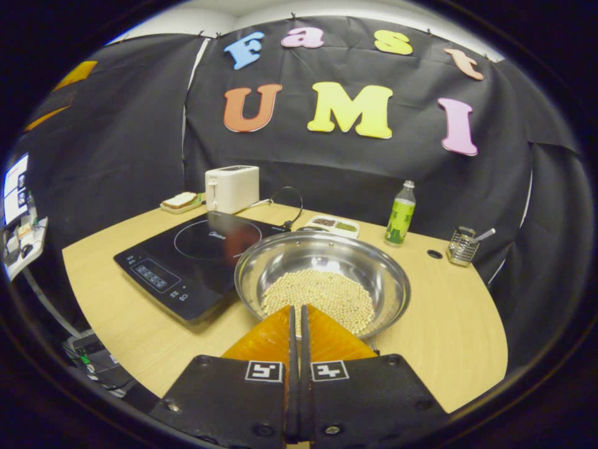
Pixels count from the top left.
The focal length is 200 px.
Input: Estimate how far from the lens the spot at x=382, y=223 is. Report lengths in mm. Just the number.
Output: 821
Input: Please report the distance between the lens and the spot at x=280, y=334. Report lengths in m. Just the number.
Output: 0.102
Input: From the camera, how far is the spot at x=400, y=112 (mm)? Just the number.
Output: 645
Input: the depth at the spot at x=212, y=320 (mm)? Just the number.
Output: 258
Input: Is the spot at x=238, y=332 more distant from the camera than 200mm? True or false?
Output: True
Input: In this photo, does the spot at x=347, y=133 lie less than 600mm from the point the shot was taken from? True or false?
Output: False
